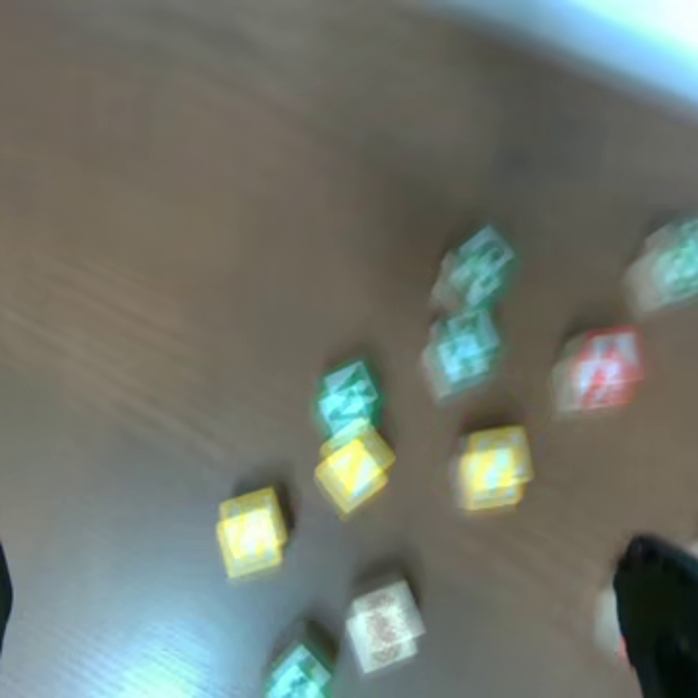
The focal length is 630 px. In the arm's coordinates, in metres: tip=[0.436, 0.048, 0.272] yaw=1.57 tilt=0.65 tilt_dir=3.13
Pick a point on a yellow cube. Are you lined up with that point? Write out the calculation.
Yellow cube: pixel (493, 464)
Going straight down, the gripper lands at: (301, 497)
Error right in the picture ~ 0.101 m
Error up in the picture ~ 0.019 m
Picture right, in the arm's axes = (cos(yaw), sin(yaw)) = (cos(1.57), sin(1.57)) = (0.001, 1.000)
Picture up, in the arm's axes = (-sin(yaw), cos(yaw)) = (-1.000, 0.001)
Move = error right * picture right + error up * picture up = 0.101 * (0.001, 1.000) + 0.019 * (-1.000, 0.001) = (-0.019, 0.101) m
Target = tip + move = (0.436, 0.048) + (-0.019, 0.101) = (0.417, 0.149) m
Distance to move = sqrt((-0.019)**2 + 0.101**2) = 0.103 m
Lined up (within 0.02 m)? 0.103 >= 0.02, so no
